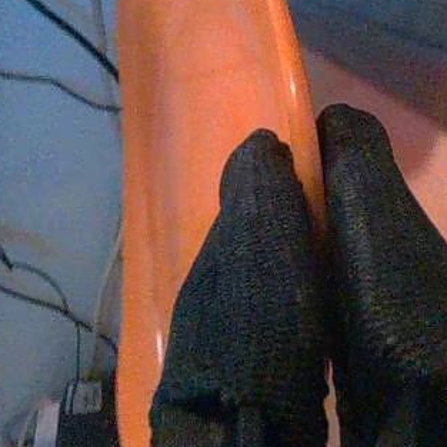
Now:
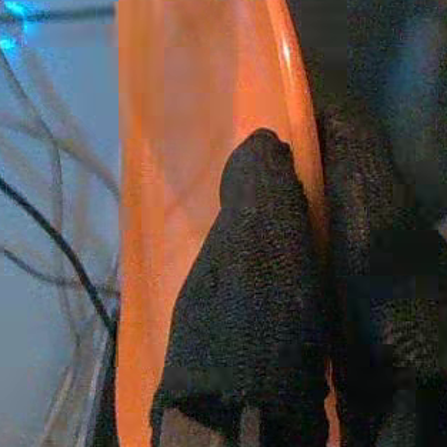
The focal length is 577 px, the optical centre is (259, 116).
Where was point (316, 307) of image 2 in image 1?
on the gripper
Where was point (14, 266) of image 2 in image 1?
[66, 96]
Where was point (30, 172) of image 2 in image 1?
[68, 0]
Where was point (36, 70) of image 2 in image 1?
out of view
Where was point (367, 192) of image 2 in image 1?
on the gripper
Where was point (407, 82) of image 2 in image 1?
out of view
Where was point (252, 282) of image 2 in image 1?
on the gripper
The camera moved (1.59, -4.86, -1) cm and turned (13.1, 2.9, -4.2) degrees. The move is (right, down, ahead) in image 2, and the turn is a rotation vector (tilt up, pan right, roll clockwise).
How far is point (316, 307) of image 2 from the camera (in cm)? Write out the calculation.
Match in image 1: it moves with the camera, so can't triangulate
Depth by eye ~ 6.4 cm
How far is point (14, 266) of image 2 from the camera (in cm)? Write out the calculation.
Match in image 1: (66, 96)
Lens distortion: small
Without the rotation = (66, 96) rotated by (-13.1, -2.9, 4.2) degrees = (27, 214)
Disparity in y = 214 - 266 = -52 px
Pixels from centre = 214 - 116 = 98 px
Depth = (focal length * move down - pixels from centre * move ahead) / disparity = (577 * (-4.86) - 98 * (-1)) / (-52) = (-2804.22 - (-98)) / (-52) = -2706.22 / (-52) = 52.0 cm
